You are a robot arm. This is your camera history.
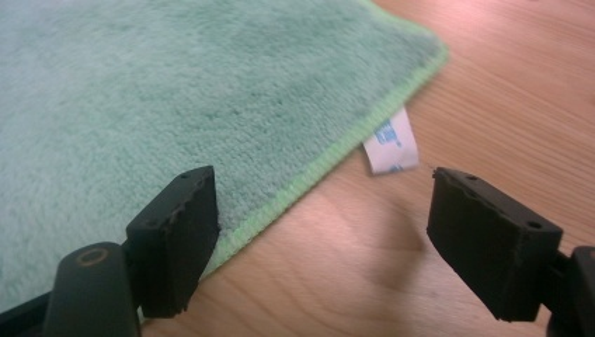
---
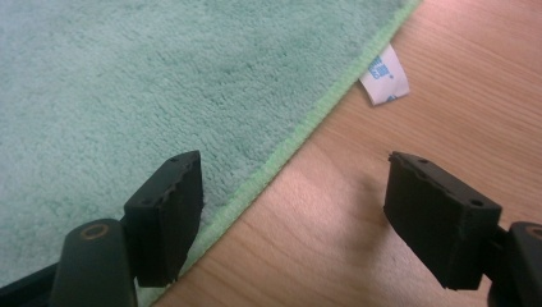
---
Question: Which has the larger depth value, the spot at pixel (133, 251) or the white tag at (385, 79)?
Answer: I'd go with the white tag at (385, 79).

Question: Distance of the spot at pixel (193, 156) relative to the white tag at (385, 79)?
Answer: roughly 9.5 centimetres

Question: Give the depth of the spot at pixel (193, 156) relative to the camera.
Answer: About 8.7 centimetres from the camera.

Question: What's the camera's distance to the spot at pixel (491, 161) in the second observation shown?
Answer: The depth is 11.7 centimetres.

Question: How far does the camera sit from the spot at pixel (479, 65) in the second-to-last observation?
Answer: The spot at pixel (479, 65) in the second-to-last observation sits about 14.1 centimetres away.

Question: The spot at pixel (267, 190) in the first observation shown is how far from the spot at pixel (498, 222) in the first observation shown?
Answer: It comes to 6.2 centimetres.

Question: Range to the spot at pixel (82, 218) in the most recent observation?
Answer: About 8.9 centimetres from the camera.

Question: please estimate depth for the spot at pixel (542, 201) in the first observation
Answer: 11.8 centimetres or so.

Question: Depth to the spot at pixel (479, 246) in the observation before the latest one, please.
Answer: Estimated at 7.1 centimetres.

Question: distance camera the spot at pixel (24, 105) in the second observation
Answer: Estimated at 10.3 centimetres.

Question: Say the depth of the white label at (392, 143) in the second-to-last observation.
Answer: About 12.1 centimetres.

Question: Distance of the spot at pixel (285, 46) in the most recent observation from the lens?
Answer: It's roughly 12.1 centimetres from the lens.

